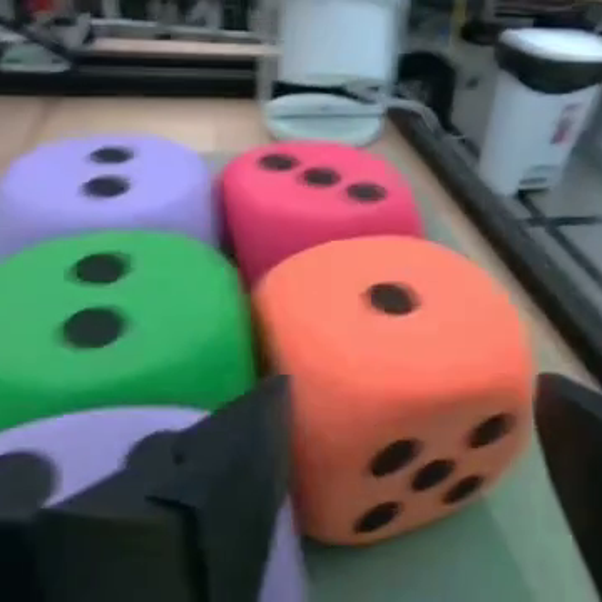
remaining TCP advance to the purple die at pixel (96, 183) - 10.9 cm
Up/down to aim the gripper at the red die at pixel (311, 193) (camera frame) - up
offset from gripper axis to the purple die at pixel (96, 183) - 11.0 cm left and 2.9 cm up
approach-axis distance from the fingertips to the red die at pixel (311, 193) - 12.1 cm
